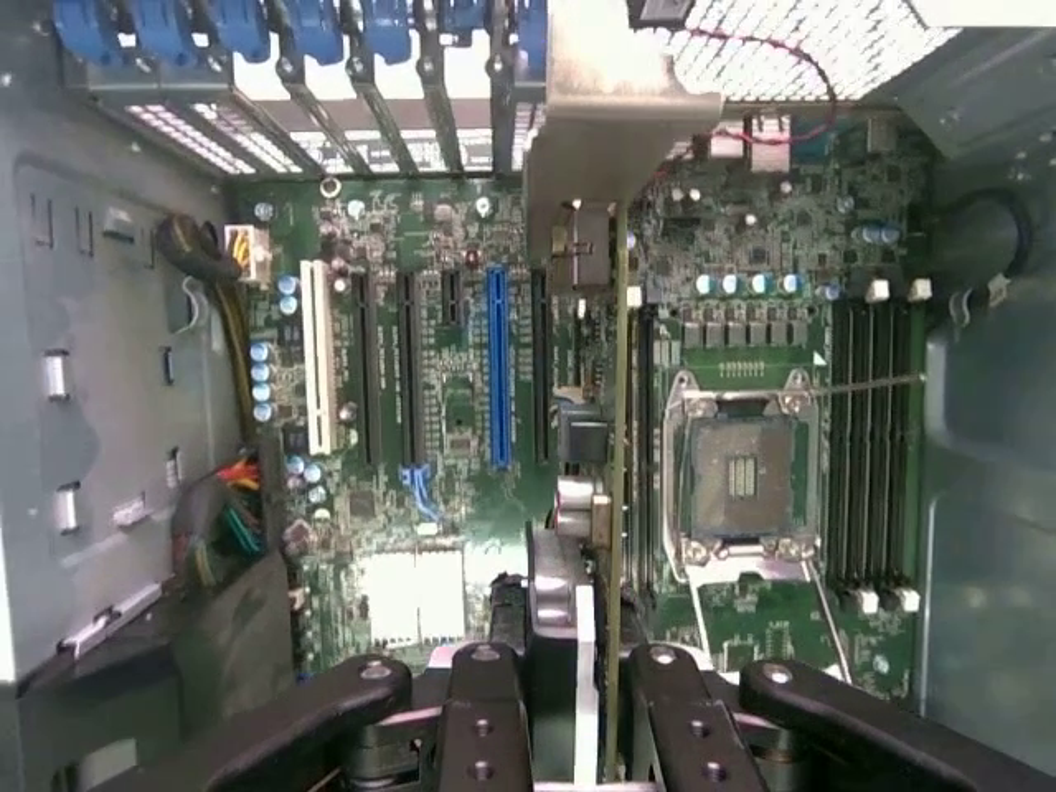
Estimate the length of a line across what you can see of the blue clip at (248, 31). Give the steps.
Real size ≈ 1.3 cm
Edges: (216, 31), (268, 31)
Size in the image = 268 − 216 = 52 px
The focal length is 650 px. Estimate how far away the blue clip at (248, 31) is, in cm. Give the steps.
Depth = focal length × real size ÷ size in the image = 650 × 1.3 ÷ 52 = 16.2 cm
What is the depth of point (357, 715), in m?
0.09
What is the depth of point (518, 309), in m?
0.30
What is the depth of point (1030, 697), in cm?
25.4
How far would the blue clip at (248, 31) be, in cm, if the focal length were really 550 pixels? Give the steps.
Depth = focal length × real size ÷ size in the image = 550 × 1.3 ÷ 52 = 13.8 cm
